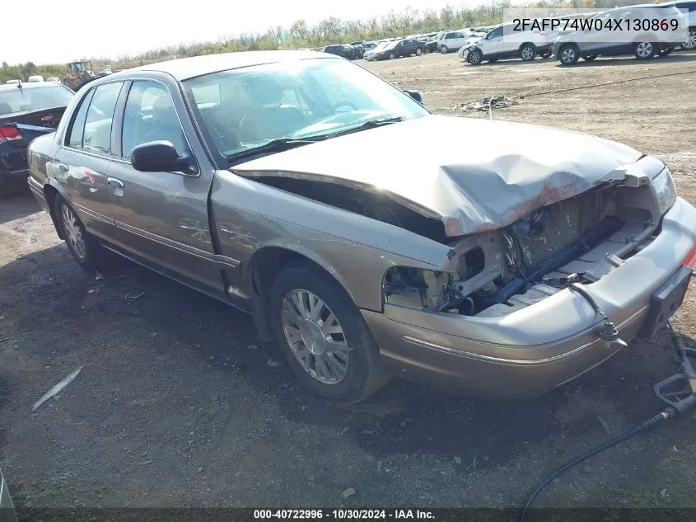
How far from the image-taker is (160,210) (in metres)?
3.62

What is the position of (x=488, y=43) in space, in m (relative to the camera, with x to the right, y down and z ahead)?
(6.00, -9.32, 23.91)

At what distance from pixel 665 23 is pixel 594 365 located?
55.6 ft

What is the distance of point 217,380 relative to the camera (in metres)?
3.40

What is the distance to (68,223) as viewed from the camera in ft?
17.2

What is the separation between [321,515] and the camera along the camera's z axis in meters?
2.35

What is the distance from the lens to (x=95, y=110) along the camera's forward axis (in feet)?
14.9

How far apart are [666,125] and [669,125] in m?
0.03

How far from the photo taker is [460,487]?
239 centimetres

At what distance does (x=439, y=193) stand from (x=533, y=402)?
1219 mm

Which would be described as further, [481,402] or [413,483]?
[481,402]

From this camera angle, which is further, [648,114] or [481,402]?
[648,114]

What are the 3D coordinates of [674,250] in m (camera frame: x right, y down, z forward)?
(1.63, -0.05, 2.78)

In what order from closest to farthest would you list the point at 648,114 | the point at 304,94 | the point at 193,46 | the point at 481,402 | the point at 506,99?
the point at 481,402 → the point at 304,94 → the point at 648,114 → the point at 506,99 → the point at 193,46

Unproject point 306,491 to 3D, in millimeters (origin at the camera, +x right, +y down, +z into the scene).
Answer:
(-183, 1022, 2480)

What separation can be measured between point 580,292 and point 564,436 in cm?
71

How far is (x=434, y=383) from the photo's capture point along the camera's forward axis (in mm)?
2498

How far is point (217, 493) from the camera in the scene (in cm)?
254

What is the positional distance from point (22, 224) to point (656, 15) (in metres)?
16.8

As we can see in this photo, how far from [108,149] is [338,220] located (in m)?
2.45

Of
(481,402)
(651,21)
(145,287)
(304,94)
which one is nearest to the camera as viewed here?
(481,402)

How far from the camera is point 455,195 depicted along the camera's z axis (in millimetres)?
2441

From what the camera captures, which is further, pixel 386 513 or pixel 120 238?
pixel 120 238
